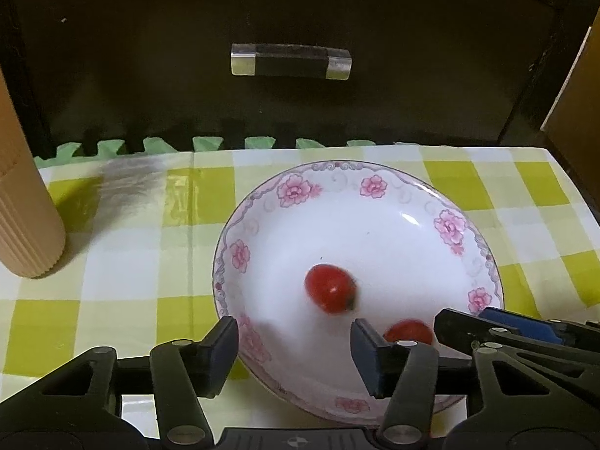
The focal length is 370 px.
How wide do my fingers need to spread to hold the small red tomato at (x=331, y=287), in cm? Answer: 3.5 centimetres
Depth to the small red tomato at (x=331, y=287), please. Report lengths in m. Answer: 0.216 metres
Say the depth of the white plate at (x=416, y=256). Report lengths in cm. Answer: 24.8 centimetres
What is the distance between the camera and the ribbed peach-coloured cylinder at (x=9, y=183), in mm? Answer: 152 millimetres
